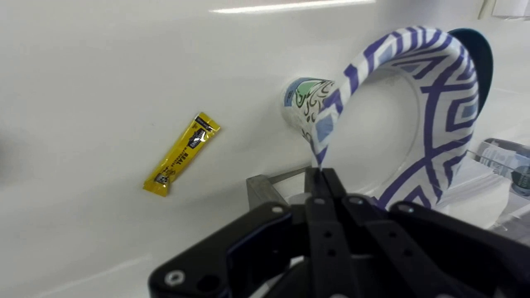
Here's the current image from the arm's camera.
How long is the yellow packet physically? Give it in centimetres. Roughly is fine.
Answer:
11 centimetres.
Width of the yellow packet please. Give it in centimetres. Roughly is fine.
Answer:
3 centimetres.
Where along the depth axis is the yellow packet, counting from the camera? Give it in centimetres. Roughly is fine.
Answer:
35 centimetres.
